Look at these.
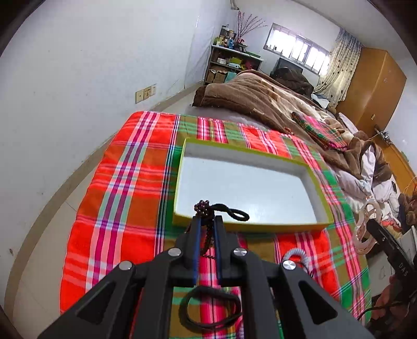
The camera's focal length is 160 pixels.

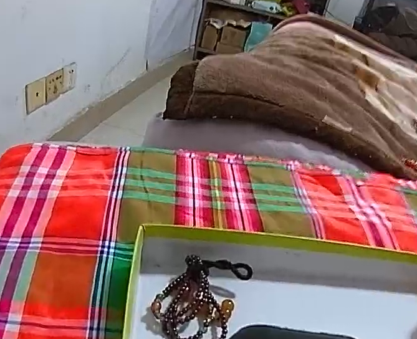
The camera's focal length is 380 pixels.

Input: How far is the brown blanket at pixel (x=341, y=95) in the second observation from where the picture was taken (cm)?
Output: About 58.4 centimeters
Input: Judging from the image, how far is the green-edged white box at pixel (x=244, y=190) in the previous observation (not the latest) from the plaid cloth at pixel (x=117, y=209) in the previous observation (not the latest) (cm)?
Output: About 19.9 centimeters
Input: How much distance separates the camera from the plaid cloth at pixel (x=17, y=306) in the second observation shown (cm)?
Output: About 19.7 centimeters
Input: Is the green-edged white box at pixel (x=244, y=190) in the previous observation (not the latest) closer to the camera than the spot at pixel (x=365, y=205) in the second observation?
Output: Yes
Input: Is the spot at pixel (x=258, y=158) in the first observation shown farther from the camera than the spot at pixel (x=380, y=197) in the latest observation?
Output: No
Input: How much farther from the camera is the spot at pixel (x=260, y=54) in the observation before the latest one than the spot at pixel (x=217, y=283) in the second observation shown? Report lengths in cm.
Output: 158.9 centimeters
